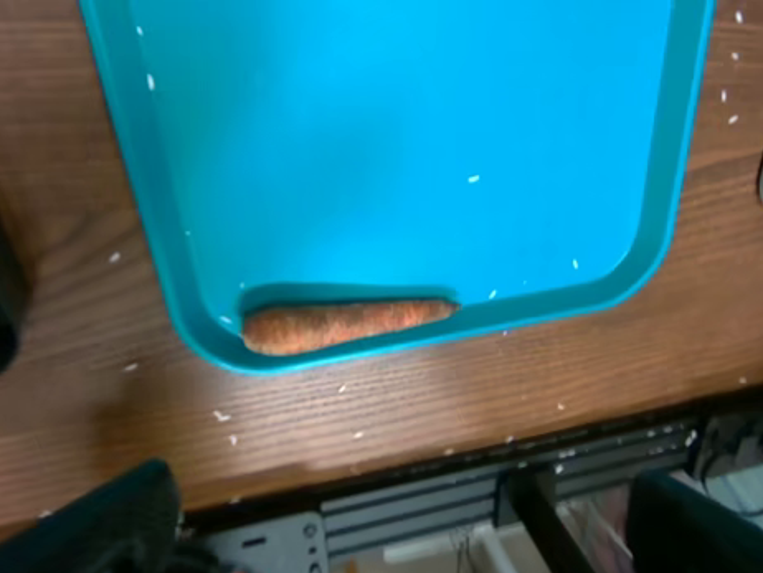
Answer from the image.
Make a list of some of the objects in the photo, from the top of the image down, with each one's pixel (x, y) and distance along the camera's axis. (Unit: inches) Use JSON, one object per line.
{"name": "blue tray", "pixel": [512, 162], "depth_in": 12.0}
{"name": "orange carrot", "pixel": [273, 331], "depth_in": 11.2}

